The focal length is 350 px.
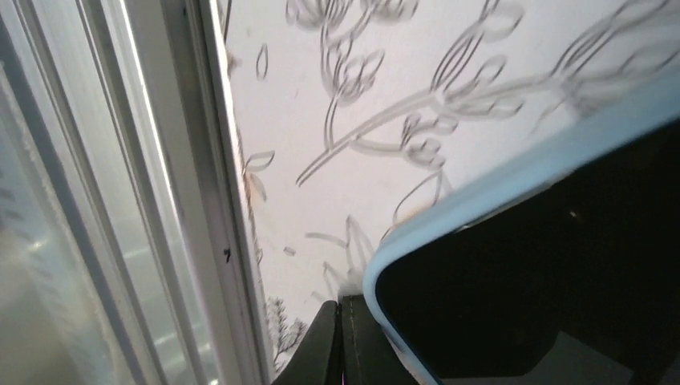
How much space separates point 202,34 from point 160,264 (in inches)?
3.31

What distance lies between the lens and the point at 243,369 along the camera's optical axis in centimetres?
14.0

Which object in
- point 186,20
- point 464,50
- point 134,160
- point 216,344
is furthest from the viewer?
point 216,344

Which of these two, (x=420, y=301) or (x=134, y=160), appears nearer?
(x=420, y=301)

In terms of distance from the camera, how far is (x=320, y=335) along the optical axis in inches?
2.81

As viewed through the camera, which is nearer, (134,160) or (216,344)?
(134,160)

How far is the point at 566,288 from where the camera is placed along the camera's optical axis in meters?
0.063

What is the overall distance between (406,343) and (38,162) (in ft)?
0.487

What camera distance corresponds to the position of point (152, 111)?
96mm

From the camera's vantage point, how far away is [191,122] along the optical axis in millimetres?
95

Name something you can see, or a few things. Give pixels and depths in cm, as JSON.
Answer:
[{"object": "light-blue case", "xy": [481, 188], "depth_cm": 6.5}, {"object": "black phone", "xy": [545, 289], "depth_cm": 6.5}]

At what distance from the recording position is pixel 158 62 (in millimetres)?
89

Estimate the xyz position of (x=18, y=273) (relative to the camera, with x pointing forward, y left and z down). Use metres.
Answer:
(0.184, 0.174, 0.042)

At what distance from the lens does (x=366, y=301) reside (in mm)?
88

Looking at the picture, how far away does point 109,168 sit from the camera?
4.51 inches

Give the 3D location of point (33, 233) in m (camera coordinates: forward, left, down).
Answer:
(0.160, 0.144, 0.018)

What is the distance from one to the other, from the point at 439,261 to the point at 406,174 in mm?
19
